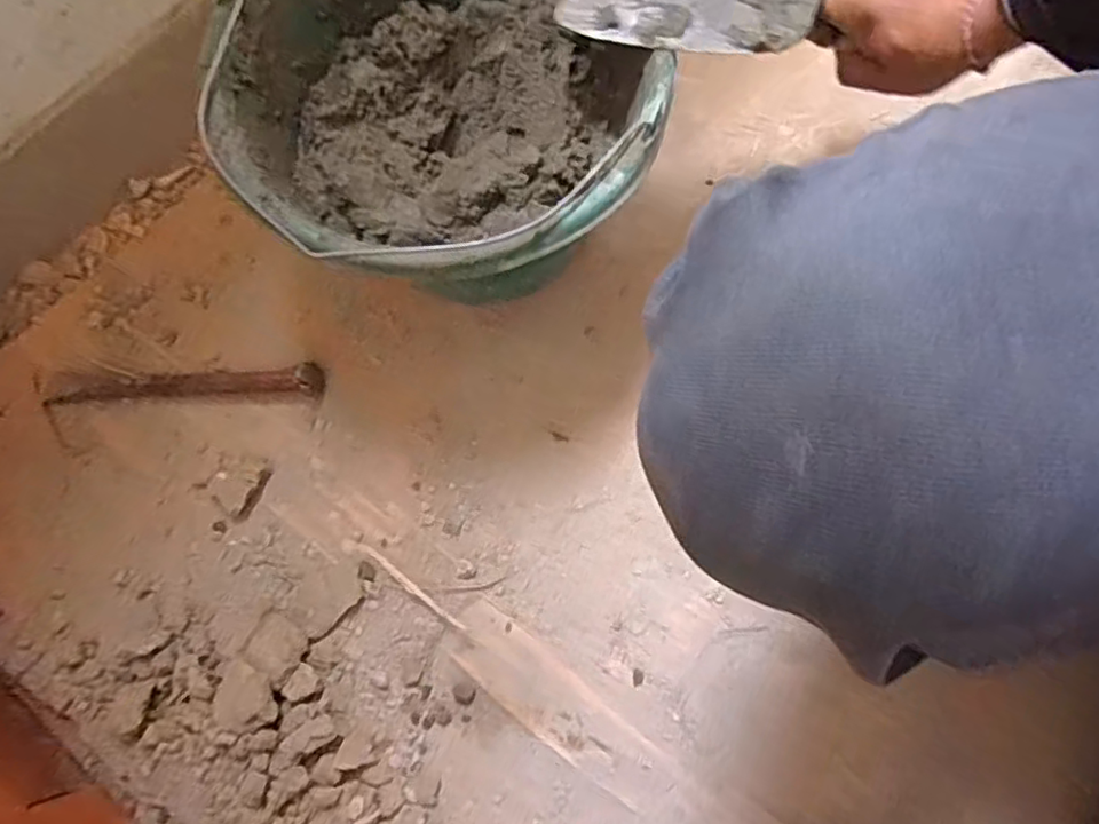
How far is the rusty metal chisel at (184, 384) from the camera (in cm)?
53.2
